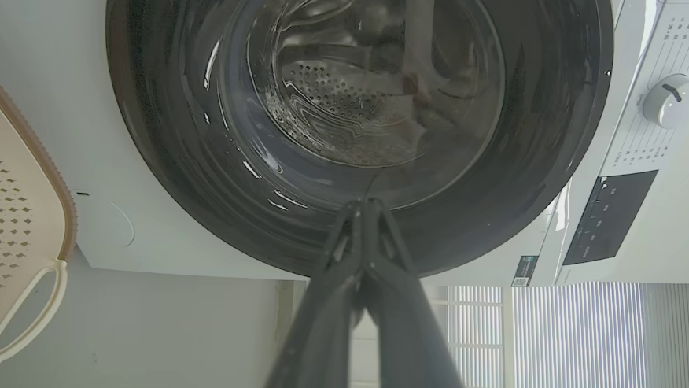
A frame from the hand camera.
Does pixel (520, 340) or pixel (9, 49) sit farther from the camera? Pixel (520, 340)
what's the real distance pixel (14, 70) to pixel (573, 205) About 69.7 centimetres
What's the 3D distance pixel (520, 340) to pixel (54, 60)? About 200.3 centimetres
